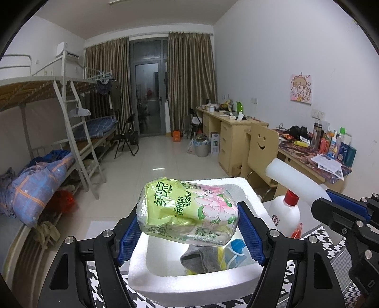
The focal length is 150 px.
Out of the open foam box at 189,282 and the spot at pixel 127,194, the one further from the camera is the spot at pixel 127,194.
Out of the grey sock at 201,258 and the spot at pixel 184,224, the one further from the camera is the grey sock at 201,258.
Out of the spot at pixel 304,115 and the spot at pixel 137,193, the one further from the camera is the spot at pixel 137,193.
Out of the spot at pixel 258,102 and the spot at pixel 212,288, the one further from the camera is the spot at pixel 258,102.
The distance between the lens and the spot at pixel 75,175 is 1.71 meters.
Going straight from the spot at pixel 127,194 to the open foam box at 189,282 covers 1.74 meters.
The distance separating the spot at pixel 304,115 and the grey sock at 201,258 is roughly 1.56 meters.
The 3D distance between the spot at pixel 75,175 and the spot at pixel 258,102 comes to 2.93 meters.
